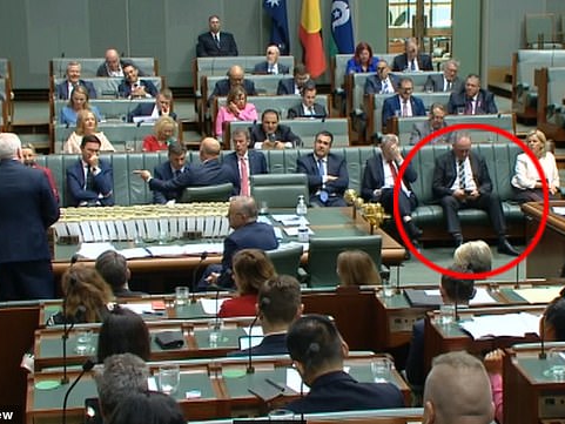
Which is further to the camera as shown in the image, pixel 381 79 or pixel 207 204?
pixel 381 79

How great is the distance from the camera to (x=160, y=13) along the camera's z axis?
17.1 meters

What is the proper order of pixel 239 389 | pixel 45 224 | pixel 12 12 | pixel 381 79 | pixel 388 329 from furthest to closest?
pixel 12 12 > pixel 381 79 > pixel 45 224 > pixel 388 329 > pixel 239 389

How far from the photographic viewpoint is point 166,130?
10.7m

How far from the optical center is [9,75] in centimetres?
1528

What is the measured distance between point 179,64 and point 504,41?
4.99 metres

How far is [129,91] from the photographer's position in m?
13.4

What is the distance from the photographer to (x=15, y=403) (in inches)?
231

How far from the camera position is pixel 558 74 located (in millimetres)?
13839

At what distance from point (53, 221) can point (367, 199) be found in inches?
151

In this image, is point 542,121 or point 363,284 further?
point 542,121

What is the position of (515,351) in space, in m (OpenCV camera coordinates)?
(0.90, 0.54, 4.54)

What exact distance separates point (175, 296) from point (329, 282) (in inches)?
58.1

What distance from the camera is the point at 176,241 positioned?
7.90 meters

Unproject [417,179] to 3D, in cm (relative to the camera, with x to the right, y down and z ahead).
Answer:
(122, -30, 1059)

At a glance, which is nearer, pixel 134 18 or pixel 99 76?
pixel 99 76

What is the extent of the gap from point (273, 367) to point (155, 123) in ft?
21.3

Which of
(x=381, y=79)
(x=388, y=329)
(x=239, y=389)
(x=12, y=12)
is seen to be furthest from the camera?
(x=12, y=12)

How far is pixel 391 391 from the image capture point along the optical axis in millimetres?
4083

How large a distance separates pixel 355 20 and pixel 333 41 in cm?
65

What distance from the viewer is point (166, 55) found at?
17.2 m

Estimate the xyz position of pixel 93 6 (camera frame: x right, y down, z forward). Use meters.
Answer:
(-2.73, -2.96, 17.00)

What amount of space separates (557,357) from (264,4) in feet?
42.8
